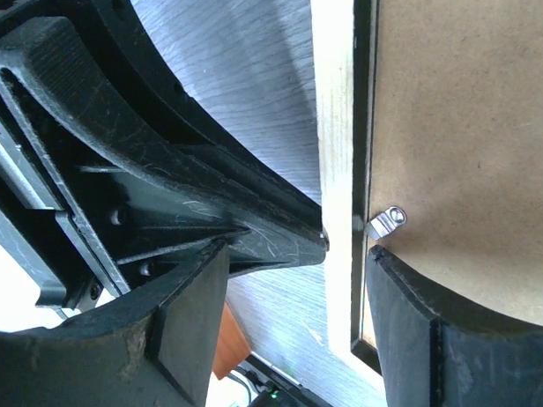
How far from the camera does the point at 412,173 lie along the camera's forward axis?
0.384ft

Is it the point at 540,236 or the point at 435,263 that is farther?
the point at 435,263

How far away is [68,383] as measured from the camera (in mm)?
55

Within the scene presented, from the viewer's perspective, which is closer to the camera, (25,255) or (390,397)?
(390,397)

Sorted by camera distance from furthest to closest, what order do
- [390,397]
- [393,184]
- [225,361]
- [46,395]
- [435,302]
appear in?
[225,361] → [393,184] → [390,397] → [435,302] → [46,395]

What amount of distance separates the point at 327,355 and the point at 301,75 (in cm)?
20.9

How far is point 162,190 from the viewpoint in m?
0.133

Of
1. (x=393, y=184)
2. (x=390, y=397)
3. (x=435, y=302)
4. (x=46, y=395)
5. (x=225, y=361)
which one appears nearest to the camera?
(x=46, y=395)

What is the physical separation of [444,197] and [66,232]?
0.396ft

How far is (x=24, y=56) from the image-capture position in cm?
9.0

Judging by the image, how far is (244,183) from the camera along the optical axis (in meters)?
0.146

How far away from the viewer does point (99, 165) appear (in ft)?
0.389

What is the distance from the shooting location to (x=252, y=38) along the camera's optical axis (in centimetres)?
15.9

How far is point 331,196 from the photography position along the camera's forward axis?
0.140m

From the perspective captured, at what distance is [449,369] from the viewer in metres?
0.063

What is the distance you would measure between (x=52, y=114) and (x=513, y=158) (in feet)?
0.378

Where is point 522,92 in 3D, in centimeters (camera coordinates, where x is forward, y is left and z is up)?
(8.2, -5.7, 2.5)

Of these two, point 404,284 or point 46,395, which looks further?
point 404,284

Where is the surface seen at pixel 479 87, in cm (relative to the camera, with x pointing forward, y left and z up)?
(8.9, -5.1, 2.8)

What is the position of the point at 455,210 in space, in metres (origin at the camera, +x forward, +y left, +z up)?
(0.111, -0.056, -0.002)

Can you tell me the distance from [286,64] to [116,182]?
0.078 m

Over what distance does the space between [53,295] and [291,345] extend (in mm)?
230

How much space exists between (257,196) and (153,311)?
0.069 m
